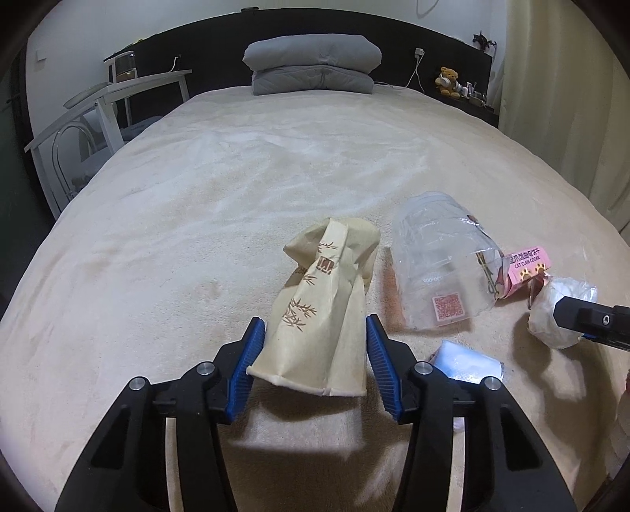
* **point-to-point distance the teddy bear seen at (446, 81)–the surface at (162, 357):** 208.9 cm
* **more remote of the small blue-white wrapper seen at (466, 362) and the surface at (385, 177):** The surface at (385, 177)
* **measured depth of the tan paper bag seen at (320, 315):** 8.3 cm
* **Euclidean distance the surface at (519, 319) to the tan paper bag seen at (320, 315):** 18.1 cm
* **the teddy bear seen at (446, 81) camera distance:** 123.3 cm
* **the surface at (397, 137) depth:** 39.3 cm
